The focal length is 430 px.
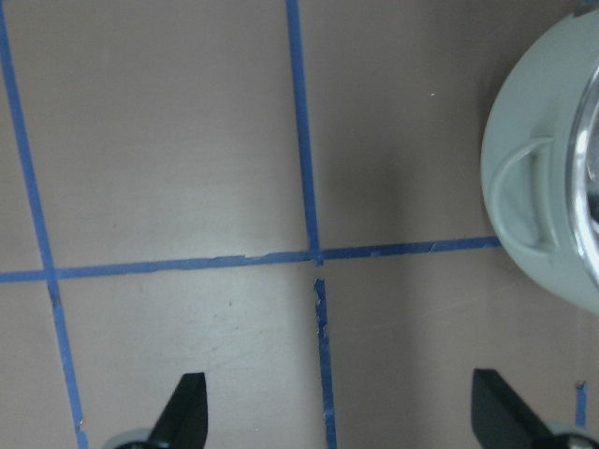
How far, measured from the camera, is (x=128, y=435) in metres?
0.415

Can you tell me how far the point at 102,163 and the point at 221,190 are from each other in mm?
103

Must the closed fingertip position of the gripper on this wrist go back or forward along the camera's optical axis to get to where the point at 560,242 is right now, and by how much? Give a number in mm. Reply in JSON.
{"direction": "forward", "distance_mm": 101}

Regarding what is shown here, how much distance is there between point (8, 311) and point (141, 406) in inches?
5.87

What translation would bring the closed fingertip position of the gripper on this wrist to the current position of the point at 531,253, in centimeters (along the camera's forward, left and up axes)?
(9.8, -12.4, 4.1)

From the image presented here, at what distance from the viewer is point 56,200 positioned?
1.232 feet

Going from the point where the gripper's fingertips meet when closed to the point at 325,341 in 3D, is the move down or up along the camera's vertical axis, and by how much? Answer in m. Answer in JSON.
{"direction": "down", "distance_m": 0.049}

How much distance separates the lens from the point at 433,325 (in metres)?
0.395

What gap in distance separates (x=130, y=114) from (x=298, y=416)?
31.1 centimetres

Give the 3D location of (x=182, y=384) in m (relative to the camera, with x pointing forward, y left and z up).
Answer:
(0.137, 0.038, -0.050)

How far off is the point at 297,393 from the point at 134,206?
0.742 feet

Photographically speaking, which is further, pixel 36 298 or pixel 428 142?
pixel 36 298

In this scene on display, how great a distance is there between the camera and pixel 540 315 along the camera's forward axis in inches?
15.50

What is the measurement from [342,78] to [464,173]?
0.132 metres

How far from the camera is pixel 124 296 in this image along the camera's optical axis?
390 millimetres

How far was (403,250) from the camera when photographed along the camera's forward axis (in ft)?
1.256

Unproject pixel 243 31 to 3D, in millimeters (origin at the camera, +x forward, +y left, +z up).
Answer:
(351, 47, 158)

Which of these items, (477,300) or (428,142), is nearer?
(428,142)

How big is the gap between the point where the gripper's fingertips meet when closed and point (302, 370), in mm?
255

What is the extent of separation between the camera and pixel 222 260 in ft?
1.262

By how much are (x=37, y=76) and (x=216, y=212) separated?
7.23 inches

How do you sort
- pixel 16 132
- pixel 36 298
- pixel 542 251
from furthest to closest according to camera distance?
1. pixel 36 298
2. pixel 16 132
3. pixel 542 251

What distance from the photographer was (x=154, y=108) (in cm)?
36.2

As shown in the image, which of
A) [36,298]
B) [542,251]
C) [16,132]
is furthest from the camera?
[36,298]

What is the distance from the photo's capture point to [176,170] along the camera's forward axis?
1.216 feet

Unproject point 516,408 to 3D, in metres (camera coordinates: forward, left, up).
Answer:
(0.118, -0.058, -0.050)

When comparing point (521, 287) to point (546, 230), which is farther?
point (521, 287)
